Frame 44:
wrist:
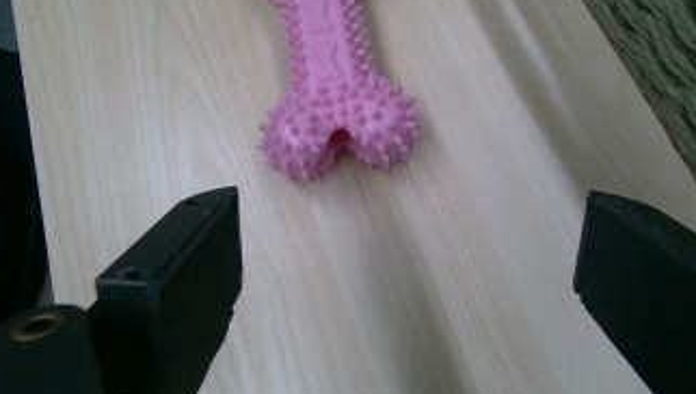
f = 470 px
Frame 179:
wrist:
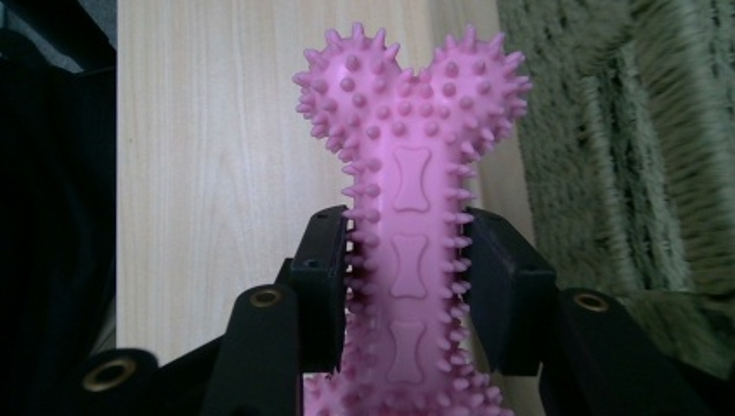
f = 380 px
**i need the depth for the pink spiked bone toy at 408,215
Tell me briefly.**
It's 0.075 m away.

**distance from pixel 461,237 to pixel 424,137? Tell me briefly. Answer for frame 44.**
About 0.042 m apart.

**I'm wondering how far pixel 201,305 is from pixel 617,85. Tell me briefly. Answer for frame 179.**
Around 0.227 m.

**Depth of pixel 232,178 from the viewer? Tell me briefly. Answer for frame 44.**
The camera is 0.192 m from pixel 232,178.

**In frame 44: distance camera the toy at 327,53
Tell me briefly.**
Depth: 0.171 m.

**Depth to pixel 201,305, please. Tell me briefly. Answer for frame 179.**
About 0.218 m from the camera.

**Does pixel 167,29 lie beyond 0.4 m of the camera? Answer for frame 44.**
no

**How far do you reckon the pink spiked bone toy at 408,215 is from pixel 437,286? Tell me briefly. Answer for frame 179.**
Just about 0.015 m.

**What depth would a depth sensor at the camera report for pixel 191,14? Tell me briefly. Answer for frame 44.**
Maybe 0.217 m.

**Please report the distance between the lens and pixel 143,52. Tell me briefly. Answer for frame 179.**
About 0.245 m from the camera.

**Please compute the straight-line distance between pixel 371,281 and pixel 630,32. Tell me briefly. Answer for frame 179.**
About 0.124 m apart.

